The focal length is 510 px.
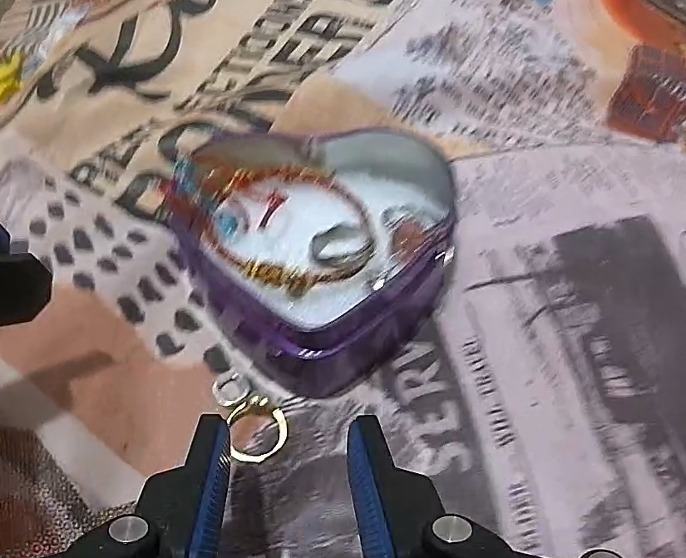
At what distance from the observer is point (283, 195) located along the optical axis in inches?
7.24

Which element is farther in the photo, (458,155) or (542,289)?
(458,155)

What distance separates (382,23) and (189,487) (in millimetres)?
279

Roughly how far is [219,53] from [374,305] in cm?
20.8

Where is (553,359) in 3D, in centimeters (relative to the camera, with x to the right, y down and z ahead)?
(6.9, 2.5, 15.7)

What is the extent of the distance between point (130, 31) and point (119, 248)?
166 millimetres

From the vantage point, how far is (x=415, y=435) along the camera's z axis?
0.141m

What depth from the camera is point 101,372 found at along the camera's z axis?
0.146m

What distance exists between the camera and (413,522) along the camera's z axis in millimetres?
82

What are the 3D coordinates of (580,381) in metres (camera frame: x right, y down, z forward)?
(0.078, 0.032, 0.152)

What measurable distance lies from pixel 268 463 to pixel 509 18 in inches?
11.84

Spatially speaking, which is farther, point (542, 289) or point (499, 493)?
point (542, 289)

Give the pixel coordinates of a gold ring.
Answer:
[259,435]

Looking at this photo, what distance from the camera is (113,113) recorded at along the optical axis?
23.0 centimetres

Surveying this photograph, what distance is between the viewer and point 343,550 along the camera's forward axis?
0.397 ft

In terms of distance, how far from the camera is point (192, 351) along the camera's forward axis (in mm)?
164

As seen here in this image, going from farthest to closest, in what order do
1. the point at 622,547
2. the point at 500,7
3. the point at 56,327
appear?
the point at 500,7 → the point at 56,327 → the point at 622,547

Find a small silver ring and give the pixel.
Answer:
(229,391)

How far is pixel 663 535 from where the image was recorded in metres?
0.114
